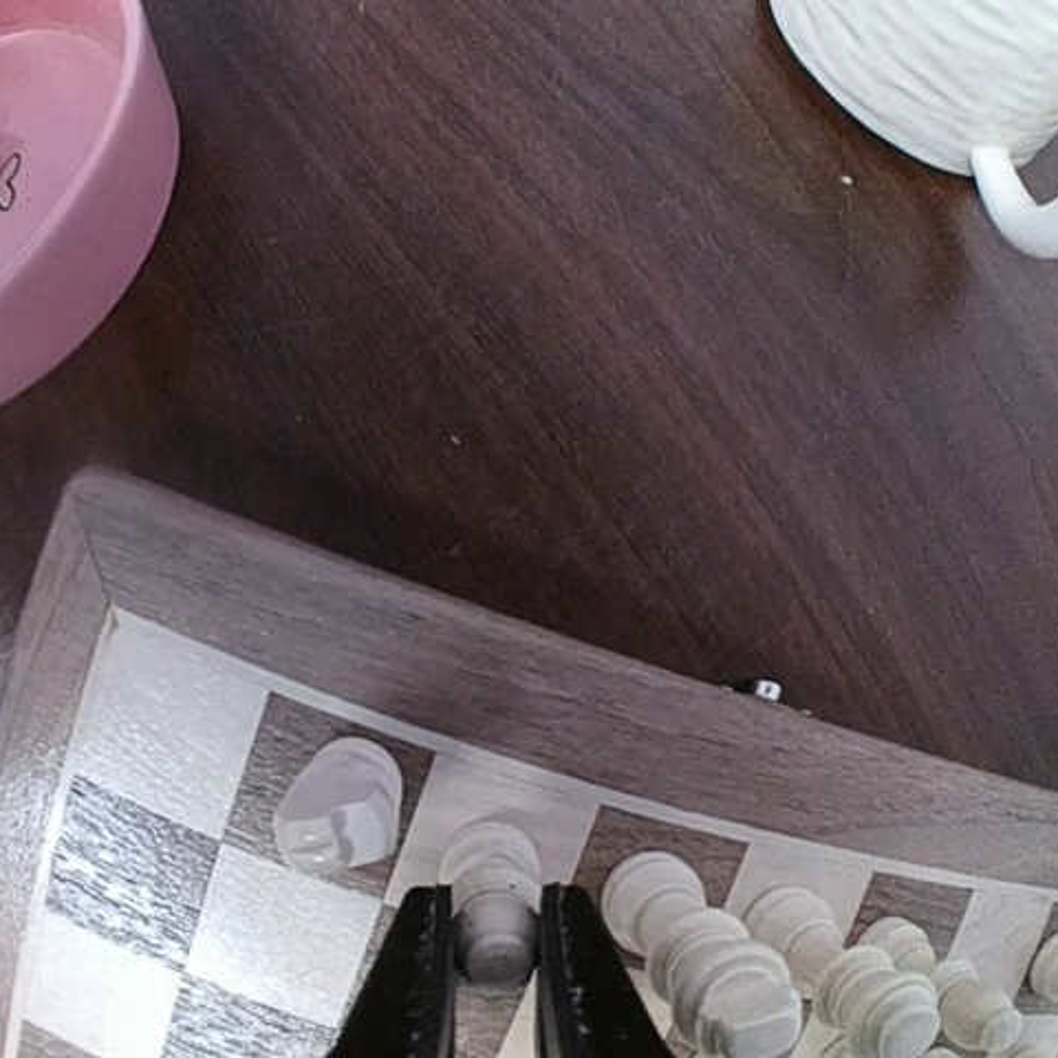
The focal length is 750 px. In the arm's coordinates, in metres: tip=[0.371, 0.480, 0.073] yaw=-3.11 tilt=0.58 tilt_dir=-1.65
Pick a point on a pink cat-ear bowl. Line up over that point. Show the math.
Pink cat-ear bowl: pixel (42, 241)
Spot straight below the gripper: (495, 923)
Error right in the picture ~ -0.082 m
Error up in the picture ~ 0.111 m
Picture right, in the arm's axes = (cos(yaw), sin(yaw)) = (cos(-3.11), sin(-3.11)) = (-1.000, -0.032)
Picture up, in the arm's axes = (-sin(yaw), cos(yaw)) = (0.032, -1.000)
Move = error right * picture right + error up * picture up = -0.082 * (-1.000, -0.032) + 0.111 * (0.032, -1.000) = (0.086, -0.108) m
Target = tip + move = (0.371, 0.480) + (0.086, -0.108) = (0.457, 0.372) m
Length of the move = sqrt(0.086**2 + (-0.108)**2) = 0.138 m
Lined up before moving (within 0.02 m)? 0.138 >= 0.02, so no
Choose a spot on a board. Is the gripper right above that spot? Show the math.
Board: pixel (135, 924)
Spot straight below the gripper: (495, 923)
Error right in the picture ~ -0.066 m
Error up in the picture ~ -0.015 m
Picture right, in the arm's axes = (cos(yaw), sin(yaw)) = (cos(-3.11), sin(-3.11)) = (-1.000, -0.032)
Picture up, in the arm's axes = (-sin(yaw), cos(yaw)) = (0.032, -1.000)
Move = error right * picture right + error up * picture up = -0.066 * (-1.000, -0.032) + (-0.015) * (0.032, -1.000) = (0.066, 0.017) m
Target = tip + move = (0.371, 0.480) + (0.066, 0.017) = (0.437, 0.497) m
Length of the move = sqrt(0.066**2 + 0.017**2) = 0.068 m
Lined up (within 0.02 m)? 0.068 >= 0.02, so no
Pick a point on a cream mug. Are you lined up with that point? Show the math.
Cream mug: pixel (968, 82)
Spot straight below the gripper: (495, 923)
Error right in the picture ~ 0.123 m
Error up in the picture ~ 0.168 m
Picture right, in the arm's axes = (cos(yaw), sin(yaw)) = (cos(-3.11), sin(-3.11)) = (-1.000, -0.032)
Picture up, in the arm's axes = (-sin(yaw), cos(yaw)) = (0.032, -1.000)
Move = error right * picture right + error up * picture up = 0.123 * (-1.000, -0.032) + 0.168 * (0.032, -1.000) = (-0.118, -0.172) m
Target = tip + move = (0.371, 0.480) + (-0.118, -0.172) = (0.253, 0.308) m
Length of the move = sqrt((-0.118)**2 + (-0.172)**2) = 0.209 m
Lined up (within 0.02 m)? 0.209 >= 0.02, so no
